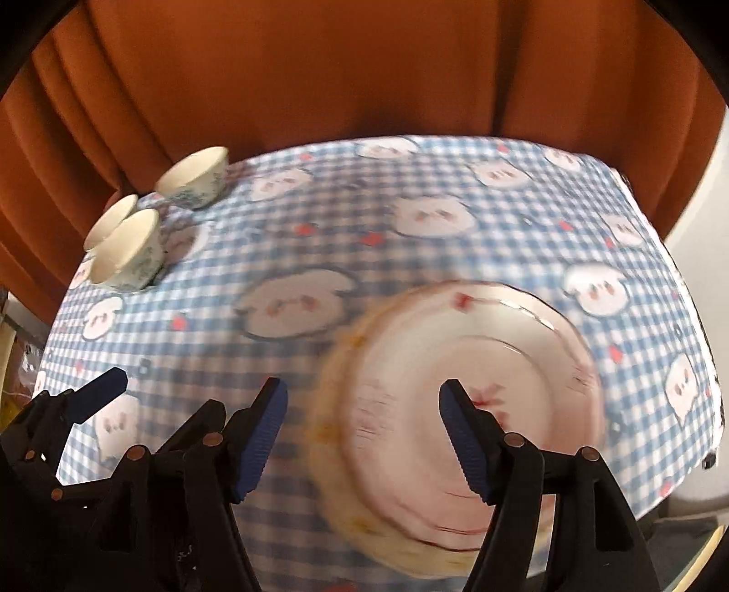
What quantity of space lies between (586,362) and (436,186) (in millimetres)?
286

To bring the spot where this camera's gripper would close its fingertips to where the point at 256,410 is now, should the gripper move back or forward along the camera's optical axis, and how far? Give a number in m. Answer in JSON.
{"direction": "back", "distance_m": 0.040}

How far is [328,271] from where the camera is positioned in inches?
10.90

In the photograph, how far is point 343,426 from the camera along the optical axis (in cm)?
15.7

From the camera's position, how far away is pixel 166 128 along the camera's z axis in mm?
333

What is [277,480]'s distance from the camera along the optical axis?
0.180 metres

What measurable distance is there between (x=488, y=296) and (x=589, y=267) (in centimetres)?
20.2

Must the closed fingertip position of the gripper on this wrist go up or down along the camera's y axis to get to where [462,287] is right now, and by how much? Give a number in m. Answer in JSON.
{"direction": "up", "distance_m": 0.054}

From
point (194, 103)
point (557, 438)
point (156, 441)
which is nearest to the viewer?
point (557, 438)

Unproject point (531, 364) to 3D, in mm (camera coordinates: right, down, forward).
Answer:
(124, 38, 176)

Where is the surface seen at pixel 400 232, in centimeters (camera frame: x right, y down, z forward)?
(4.1, -8.8, 29.8)

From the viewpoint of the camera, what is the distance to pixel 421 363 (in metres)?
0.187

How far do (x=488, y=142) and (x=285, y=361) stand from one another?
1.517ft

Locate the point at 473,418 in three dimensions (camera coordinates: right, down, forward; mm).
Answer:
(38, 36, 86)

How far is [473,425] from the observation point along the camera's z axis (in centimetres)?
8.3

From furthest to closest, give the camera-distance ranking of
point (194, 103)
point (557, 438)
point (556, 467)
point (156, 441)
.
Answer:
point (194, 103)
point (156, 441)
point (557, 438)
point (556, 467)

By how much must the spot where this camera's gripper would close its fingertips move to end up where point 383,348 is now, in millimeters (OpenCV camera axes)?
(12, -14, 46)

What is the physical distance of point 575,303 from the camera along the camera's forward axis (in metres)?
0.232

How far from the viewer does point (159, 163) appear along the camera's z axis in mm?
392

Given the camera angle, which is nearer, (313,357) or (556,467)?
(556,467)

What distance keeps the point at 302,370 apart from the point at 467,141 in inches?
17.09

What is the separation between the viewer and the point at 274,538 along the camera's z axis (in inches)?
6.08

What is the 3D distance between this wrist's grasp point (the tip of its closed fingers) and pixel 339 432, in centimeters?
4.8

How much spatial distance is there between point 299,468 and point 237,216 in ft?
1.055

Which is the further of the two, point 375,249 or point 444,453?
point 375,249

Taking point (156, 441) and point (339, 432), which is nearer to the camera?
point (339, 432)

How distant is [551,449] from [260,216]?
0.394 m
